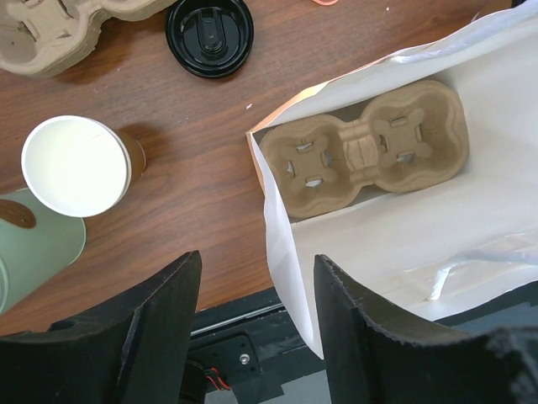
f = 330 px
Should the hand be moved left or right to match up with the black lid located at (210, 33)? Left
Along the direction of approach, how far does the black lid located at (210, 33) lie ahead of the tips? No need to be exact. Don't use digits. Twenty-nine centimetres
